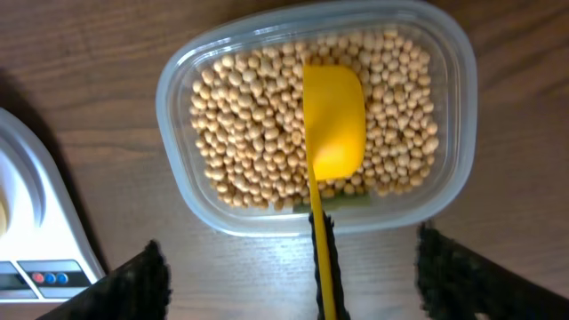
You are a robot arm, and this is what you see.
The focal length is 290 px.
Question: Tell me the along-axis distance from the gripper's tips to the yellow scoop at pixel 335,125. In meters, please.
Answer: Around 0.068 m.

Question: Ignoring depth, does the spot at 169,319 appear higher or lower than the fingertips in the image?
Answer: Lower.

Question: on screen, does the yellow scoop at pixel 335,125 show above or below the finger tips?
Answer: Above.

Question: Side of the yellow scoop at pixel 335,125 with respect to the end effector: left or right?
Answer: Right.

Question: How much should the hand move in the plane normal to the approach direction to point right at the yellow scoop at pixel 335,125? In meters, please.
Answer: Right: 0.027 m and up: 0.026 m.

